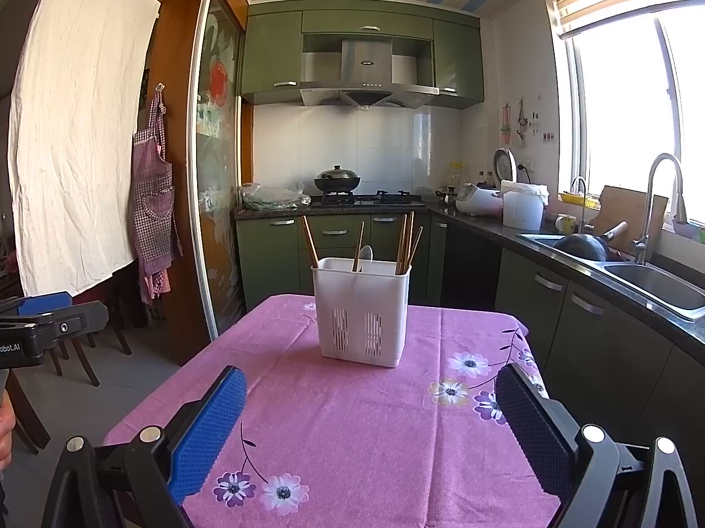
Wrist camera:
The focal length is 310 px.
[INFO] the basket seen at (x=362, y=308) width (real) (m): 0.14
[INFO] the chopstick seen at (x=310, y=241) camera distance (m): 0.43
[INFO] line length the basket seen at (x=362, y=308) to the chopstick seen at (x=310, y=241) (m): 0.12
